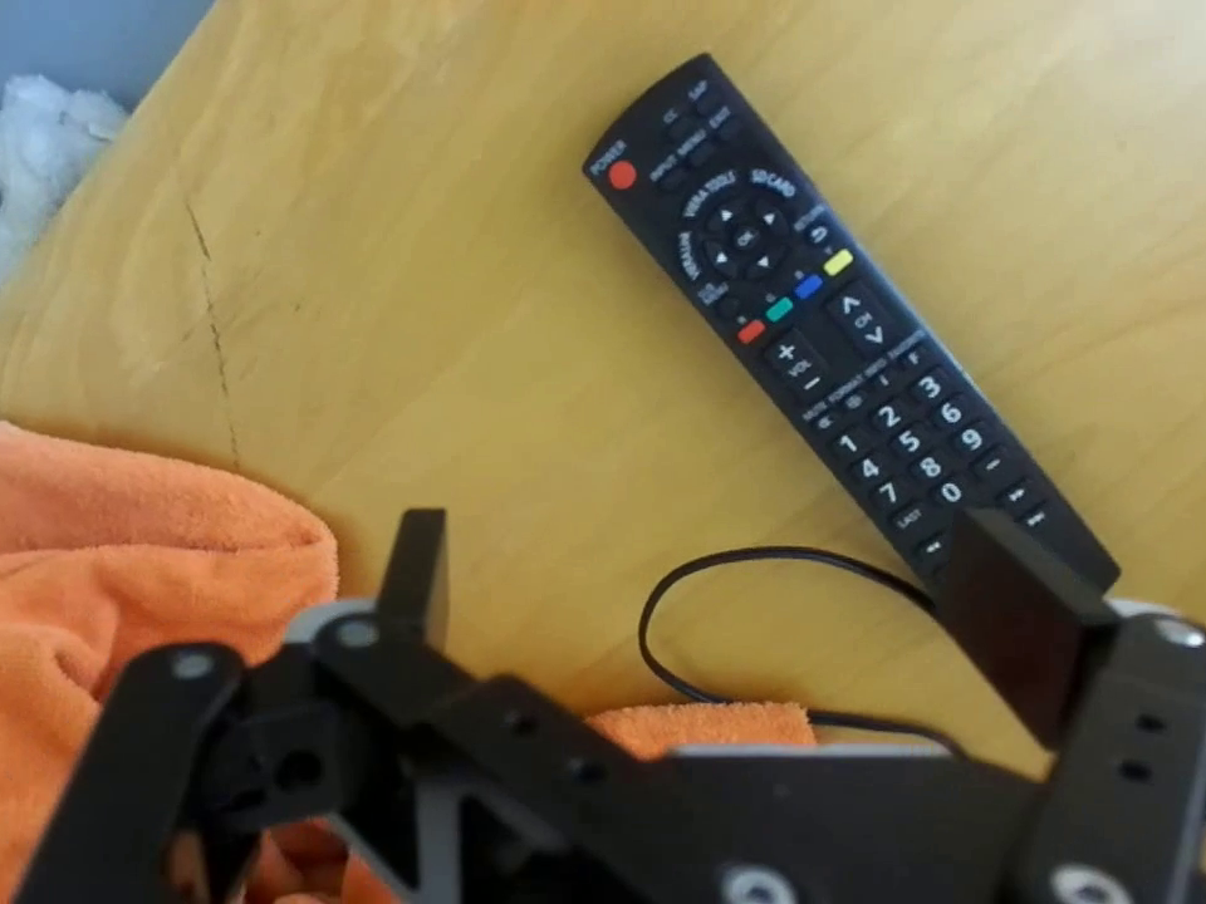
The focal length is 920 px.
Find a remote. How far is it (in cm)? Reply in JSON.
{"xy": [692, 171], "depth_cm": 27.7}
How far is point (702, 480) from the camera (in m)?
0.331
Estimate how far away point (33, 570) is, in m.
0.352
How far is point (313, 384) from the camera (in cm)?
35.3
